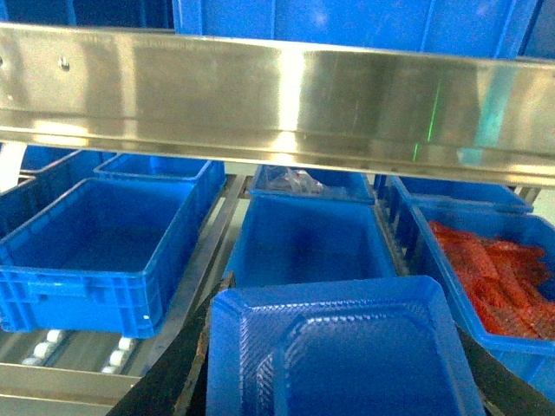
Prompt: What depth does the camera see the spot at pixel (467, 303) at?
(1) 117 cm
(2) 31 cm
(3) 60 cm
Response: (3) 60 cm

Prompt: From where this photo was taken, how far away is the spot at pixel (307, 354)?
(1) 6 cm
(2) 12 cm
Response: (1) 6 cm

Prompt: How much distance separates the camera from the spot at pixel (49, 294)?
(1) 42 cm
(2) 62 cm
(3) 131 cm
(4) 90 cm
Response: (2) 62 cm

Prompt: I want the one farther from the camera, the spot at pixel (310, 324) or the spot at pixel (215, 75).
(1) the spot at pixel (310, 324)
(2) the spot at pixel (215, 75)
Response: (2) the spot at pixel (215, 75)

